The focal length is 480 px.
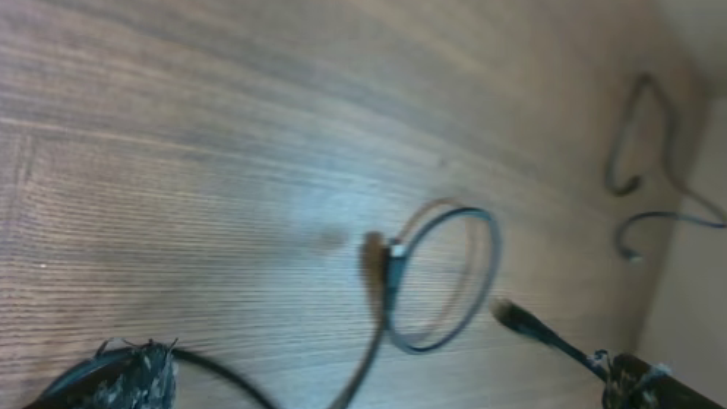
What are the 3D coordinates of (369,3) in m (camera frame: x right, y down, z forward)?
(0.004, -0.116, 0.274)

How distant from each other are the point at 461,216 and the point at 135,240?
0.240 metres

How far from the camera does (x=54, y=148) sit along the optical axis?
0.639ft

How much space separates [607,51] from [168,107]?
0.443m

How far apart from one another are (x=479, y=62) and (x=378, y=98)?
10.2 centimetres

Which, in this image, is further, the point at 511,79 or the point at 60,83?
the point at 511,79

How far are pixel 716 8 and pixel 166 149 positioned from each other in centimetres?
59.0

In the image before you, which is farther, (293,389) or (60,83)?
(293,389)

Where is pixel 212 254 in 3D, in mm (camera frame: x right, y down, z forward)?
(-77, 26, 248)

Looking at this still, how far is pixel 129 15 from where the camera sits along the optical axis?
200 mm

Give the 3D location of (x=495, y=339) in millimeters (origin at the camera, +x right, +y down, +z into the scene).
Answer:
(131, 134, 461)

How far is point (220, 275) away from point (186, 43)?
0.379 ft

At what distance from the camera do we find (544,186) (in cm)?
45.4

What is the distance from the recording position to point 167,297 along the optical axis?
0.239 m

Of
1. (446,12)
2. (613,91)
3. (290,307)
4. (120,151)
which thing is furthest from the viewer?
(613,91)

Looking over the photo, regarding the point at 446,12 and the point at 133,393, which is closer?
the point at 133,393

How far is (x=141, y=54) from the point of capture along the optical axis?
206mm

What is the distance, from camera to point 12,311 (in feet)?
0.652

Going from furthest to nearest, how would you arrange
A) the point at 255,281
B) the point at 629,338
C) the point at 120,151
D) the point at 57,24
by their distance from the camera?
the point at 629,338
the point at 255,281
the point at 120,151
the point at 57,24

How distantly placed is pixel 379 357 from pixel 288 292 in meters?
0.108

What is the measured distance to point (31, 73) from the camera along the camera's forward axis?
185 mm

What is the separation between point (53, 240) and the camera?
0.202 metres

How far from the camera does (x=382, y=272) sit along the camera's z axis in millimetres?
334
